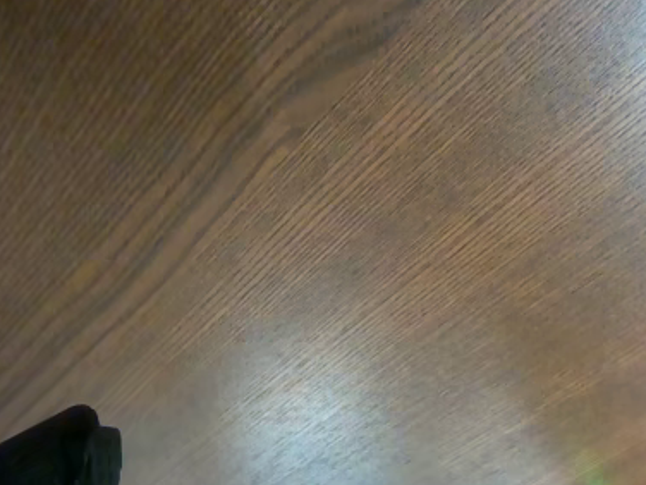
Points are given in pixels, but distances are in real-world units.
Q1. What distance is there between pixel (602,405) and pixel (103,138)? No need to be exact. Use a full sentence.
A1. distance from pixel (602,405) to pixel (103,138) is roughly 252 millimetres

Q2. What distance is there between pixel (365,484) and pixel (262,69)? No need to be exact. Use a full sentence.
A2. distance from pixel (365,484) to pixel (262,69) is roughly 230 millimetres

Q3. What distance is there between pixel (629,303) and pixel (62,355)? No need to be exact. Use a full sentence.
A3. distance from pixel (629,303) to pixel (62,355) is roughly 252 millimetres

Q4. Is pixel (103,138) further back in the scene than pixel (365,484)? (Y/N)
A4. N

Q5. what is distance of pixel (262,69) to the camera
No need to be exact. Use a full sentence.
A5. Measured from the camera, pixel (262,69) is 185 millimetres away.

Q6. Is the separation between pixel (600,375) and the camera under 600 millimetres? (Y/N)
A6. Y

Q7. Given pixel (629,303) and pixel (602,405), return the one closer to the camera. Use a full sentence.
A7. In this photo, of pixel (629,303) and pixel (602,405), the one closer to the camera is pixel (629,303).

